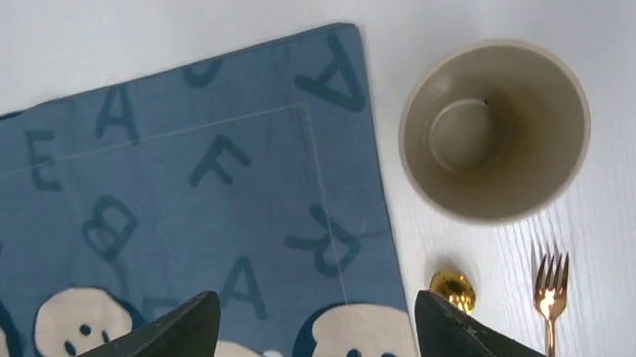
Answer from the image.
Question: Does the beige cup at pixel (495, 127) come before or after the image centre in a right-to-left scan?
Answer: before

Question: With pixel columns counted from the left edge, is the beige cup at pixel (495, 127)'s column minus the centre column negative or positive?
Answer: positive

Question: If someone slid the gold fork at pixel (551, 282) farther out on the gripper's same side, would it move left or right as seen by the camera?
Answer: right

